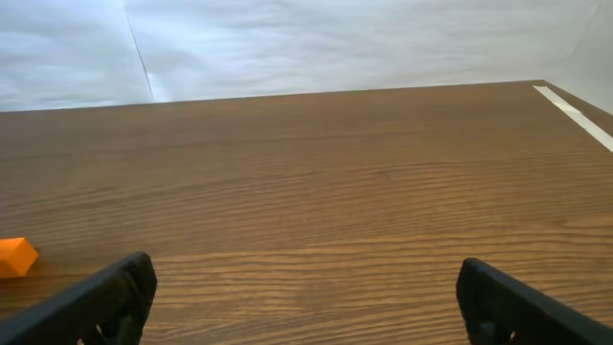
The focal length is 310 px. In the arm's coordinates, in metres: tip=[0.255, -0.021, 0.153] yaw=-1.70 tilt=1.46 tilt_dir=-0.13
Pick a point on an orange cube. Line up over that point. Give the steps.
Orange cube: pixel (17, 252)
Spot straight below the gripper: below the image
Offset right in the image ≈ -0.277 m
Offset up in the image ≈ 0.130 m
Image right, in the arm's axes = (cos(yaw), sin(yaw)) = (cos(-1.70), sin(-1.70)) = (-0.129, -0.992)
Image up, in the arm's axes = (-sin(yaw), cos(yaw)) = (0.992, -0.129)
Move = offset right * image right + offset up * image up = -0.277 * (-0.129, -0.992) + 0.130 * (0.992, -0.129) = (0.165, 0.258) m
Goal = tip + move = (0.255, -0.021) + (0.165, 0.258) = (0.420, 0.237) m
Distance to move = sqrt(0.165^2 + 0.258^2) = 0.306 m
Lined up to begin with (within 0.02 m)? 0.306 >= 0.02, so no
